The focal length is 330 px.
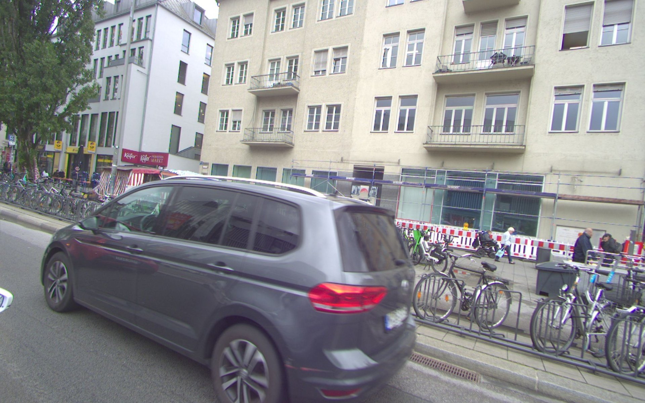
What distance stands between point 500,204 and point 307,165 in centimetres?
1260

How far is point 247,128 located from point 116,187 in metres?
11.1

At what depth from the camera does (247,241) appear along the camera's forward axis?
371 cm

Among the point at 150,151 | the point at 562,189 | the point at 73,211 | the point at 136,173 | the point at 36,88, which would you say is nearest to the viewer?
the point at 73,211

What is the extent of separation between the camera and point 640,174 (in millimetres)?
14805

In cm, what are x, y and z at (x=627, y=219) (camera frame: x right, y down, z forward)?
(1368, 40, 1495)

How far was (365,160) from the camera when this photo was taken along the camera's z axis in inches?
847

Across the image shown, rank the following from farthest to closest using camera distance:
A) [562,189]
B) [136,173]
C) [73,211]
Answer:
[136,173] → [562,189] → [73,211]

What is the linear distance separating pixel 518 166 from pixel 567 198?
2.71 meters

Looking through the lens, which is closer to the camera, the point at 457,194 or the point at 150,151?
the point at 457,194

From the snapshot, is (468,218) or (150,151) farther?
(150,151)

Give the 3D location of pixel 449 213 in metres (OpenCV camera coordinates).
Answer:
(7.02, 0.16, 18.49)

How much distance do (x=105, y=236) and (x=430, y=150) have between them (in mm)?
16725

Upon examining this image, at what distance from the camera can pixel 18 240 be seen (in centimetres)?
695

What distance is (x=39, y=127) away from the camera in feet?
74.8

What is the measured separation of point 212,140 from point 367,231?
29.3 meters

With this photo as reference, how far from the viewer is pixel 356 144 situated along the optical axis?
71.9 feet

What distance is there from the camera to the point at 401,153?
801 inches

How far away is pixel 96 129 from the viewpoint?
35232 millimetres

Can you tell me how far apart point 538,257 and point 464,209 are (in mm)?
4113

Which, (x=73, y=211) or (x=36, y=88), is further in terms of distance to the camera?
(x=36, y=88)

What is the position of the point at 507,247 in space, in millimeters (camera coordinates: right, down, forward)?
(7809, 1520, 14124)

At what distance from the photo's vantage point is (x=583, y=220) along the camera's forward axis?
49.0ft
